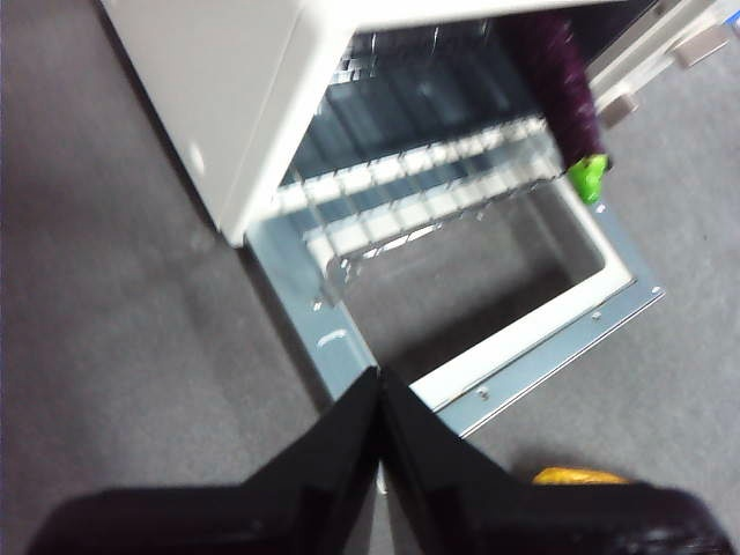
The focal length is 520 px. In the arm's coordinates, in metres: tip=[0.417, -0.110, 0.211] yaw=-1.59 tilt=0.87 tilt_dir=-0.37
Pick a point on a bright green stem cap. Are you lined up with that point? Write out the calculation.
Bright green stem cap: pixel (584, 174)
Spot straight below the gripper: (245, 477)
Error right in the picture ≈ 0.187 m
Error up in the picture ≈ 0.185 m
Picture right, in the arm's axes = (cos(yaw), sin(yaw)) = (cos(-1.59), sin(-1.59)) = (-0.019, -1.000)
Picture up, in the arm's axes = (-sin(yaw), cos(yaw)) = (1.000, -0.019)
Move = error right * picture right + error up * picture up = 0.187 * (-0.019, -1.000) + 0.185 * (1.000, -0.019) = (0.181, -0.191) m
Goal = tip + move = (0.417, -0.110) + (0.181, -0.191) = (0.598, -0.301) m
Length of the move = sqrt(0.181^2 + (-0.191)^2) = 0.263 m
Lined up (within 0.02 m)? 0.263 >= 0.02, so no
